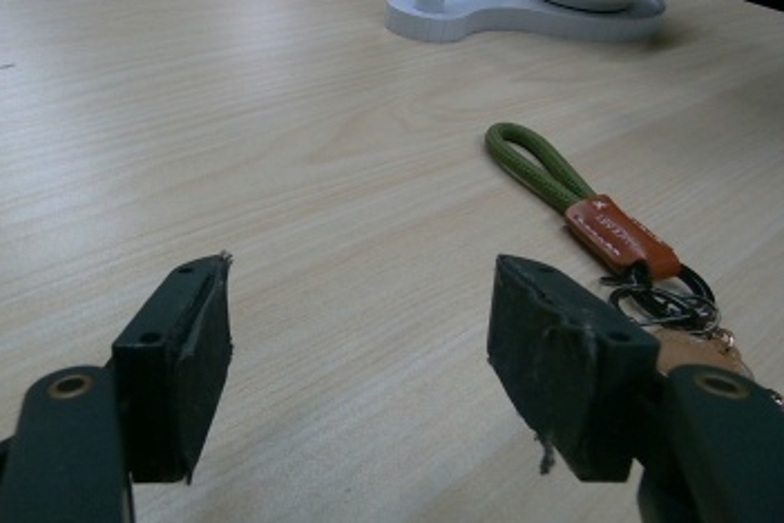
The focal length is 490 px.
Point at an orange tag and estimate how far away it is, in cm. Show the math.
Position in the image: (613, 233)
Endpoints: (574, 204), (666, 278)
Size in the image = √((666 - 574)² + (278 - 204)²) = 118 px
Physical size ≈ 4.1 cm
Depth = focal length · physical size / size in the image = 490 · 4.1 / 118 = 17.0 cm
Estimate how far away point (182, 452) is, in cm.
6.9
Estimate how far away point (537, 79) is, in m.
0.297
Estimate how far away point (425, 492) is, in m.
0.117
